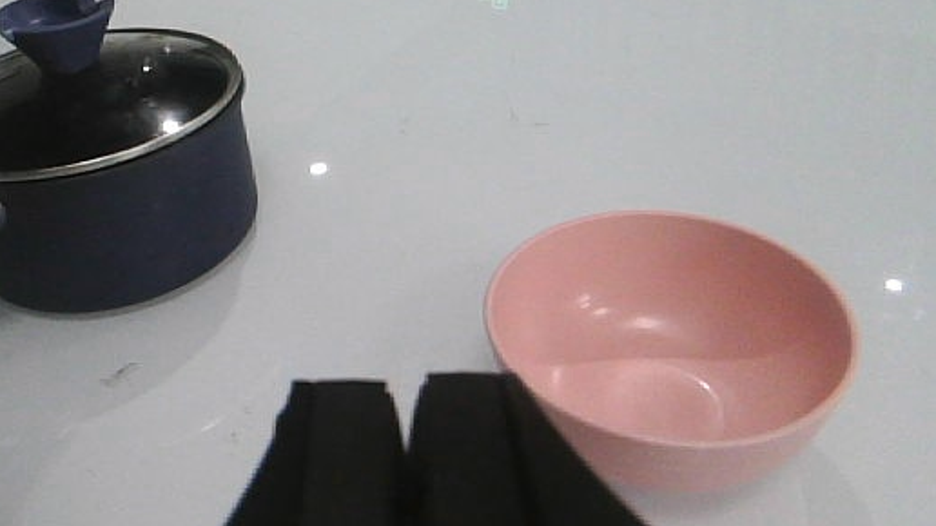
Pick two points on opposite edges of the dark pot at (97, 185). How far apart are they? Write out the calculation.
True span ≈ 14.6 cm
Edge pixels: (12, 54), (41, 309)
Span in the image = sqrt((41 - 12)^2 + (309 - 54)^2) = 257 px
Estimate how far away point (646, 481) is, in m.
0.30
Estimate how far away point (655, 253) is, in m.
0.39
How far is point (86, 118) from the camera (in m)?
0.44
